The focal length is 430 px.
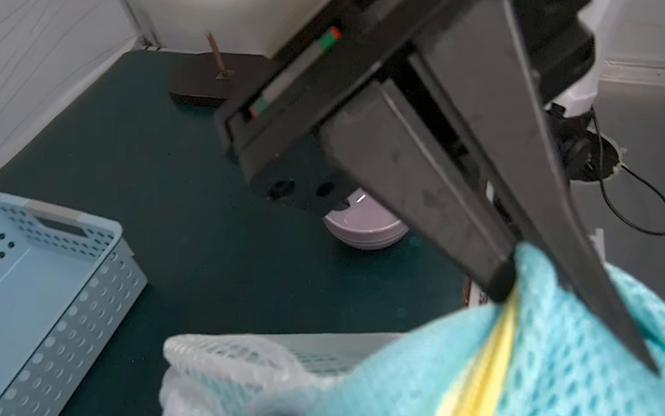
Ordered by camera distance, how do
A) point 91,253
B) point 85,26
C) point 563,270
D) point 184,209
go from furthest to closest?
point 85,26, point 184,209, point 91,253, point 563,270

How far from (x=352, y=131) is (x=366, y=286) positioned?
374 millimetres

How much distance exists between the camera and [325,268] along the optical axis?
0.48 metres

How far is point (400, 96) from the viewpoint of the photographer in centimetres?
9.4

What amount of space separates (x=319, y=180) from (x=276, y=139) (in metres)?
0.02

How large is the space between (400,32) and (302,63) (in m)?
0.03

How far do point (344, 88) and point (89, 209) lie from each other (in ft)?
1.96

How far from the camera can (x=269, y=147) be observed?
0.365 ft

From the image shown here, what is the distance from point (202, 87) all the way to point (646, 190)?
0.65m

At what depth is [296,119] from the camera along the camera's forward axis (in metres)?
0.11

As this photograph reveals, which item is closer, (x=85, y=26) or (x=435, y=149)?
(x=435, y=149)

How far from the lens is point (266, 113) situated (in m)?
0.12

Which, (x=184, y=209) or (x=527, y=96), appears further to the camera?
(x=184, y=209)

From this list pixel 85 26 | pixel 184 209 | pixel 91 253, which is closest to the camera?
pixel 91 253

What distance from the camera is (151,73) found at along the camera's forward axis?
31.49 inches

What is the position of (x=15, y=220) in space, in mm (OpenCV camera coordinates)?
(-374, 13, 526)

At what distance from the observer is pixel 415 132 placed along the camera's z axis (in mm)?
92

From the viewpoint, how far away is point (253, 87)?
0.12 meters

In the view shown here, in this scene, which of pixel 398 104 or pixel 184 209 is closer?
pixel 398 104

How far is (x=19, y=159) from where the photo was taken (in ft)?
2.28

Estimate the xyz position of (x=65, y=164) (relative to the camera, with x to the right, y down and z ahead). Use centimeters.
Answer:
(-40.3, -6.2, 67.0)

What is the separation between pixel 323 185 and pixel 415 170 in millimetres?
41

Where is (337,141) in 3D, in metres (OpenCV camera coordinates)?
(0.001, -0.015, 0.099)
